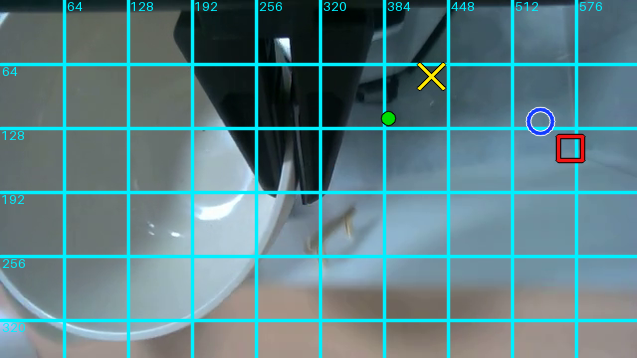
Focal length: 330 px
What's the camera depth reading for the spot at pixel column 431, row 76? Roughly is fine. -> 91 cm
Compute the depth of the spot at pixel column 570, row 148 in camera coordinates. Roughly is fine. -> 78 cm
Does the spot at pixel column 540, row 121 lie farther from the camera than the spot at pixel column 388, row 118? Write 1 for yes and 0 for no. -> 0
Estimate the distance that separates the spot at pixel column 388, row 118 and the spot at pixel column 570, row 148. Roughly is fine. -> 46 cm
